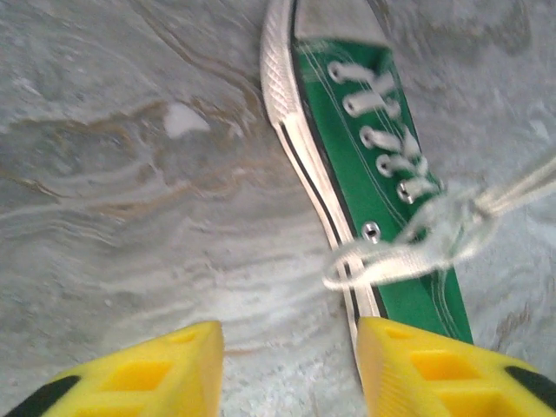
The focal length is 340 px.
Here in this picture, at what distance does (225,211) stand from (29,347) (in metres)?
0.09

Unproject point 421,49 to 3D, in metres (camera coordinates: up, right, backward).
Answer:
(0.131, 0.115, -0.279)

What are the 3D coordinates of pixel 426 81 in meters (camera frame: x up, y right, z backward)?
(0.103, 0.117, -0.273)

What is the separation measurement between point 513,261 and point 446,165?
0.322 ft

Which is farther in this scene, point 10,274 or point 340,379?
point 340,379

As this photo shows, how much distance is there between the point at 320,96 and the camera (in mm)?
167

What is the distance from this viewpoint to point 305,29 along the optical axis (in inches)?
6.67

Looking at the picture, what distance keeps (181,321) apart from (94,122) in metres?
0.10

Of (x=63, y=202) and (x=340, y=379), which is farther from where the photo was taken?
(x=340, y=379)

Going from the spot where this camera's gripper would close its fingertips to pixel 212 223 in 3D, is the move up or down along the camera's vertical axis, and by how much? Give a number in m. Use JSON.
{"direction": "up", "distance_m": 0.028}

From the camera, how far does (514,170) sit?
0.30 meters

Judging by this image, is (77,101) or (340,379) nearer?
(77,101)

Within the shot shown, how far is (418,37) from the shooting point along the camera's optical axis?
280 mm

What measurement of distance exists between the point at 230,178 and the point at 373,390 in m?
0.12

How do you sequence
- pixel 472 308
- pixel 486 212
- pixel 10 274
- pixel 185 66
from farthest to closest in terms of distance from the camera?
pixel 472 308 → pixel 185 66 → pixel 486 212 → pixel 10 274

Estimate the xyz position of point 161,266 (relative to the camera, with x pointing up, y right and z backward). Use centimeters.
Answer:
(-2.5, -5.3, -14.8)

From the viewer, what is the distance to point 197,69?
0.18 metres

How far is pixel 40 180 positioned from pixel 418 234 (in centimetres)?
15.8

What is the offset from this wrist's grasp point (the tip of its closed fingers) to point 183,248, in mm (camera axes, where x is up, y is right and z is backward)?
(17, -46, -61)

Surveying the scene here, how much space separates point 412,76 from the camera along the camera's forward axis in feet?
0.87

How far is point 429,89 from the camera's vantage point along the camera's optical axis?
271mm

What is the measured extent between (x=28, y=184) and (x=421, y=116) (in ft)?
0.82

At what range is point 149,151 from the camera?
6.17 inches

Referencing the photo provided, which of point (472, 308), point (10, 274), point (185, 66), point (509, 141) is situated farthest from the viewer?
point (509, 141)

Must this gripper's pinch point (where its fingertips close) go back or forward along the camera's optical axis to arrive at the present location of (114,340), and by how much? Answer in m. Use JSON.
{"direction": "forward", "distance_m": 0.041}

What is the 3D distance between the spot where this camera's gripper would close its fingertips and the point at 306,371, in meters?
0.09

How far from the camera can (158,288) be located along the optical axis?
146 mm
